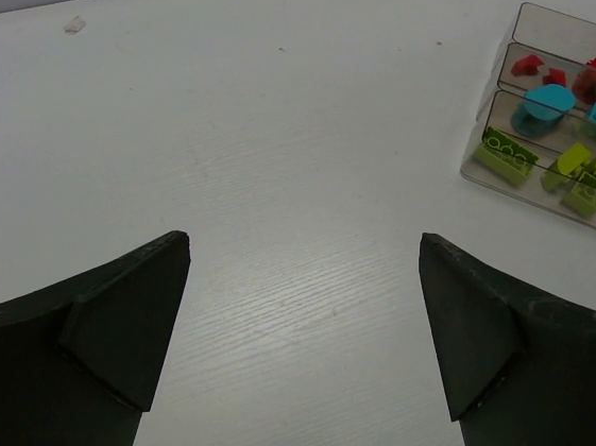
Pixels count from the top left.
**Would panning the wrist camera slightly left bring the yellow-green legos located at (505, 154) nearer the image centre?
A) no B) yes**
A

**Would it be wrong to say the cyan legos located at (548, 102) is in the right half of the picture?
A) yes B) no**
B

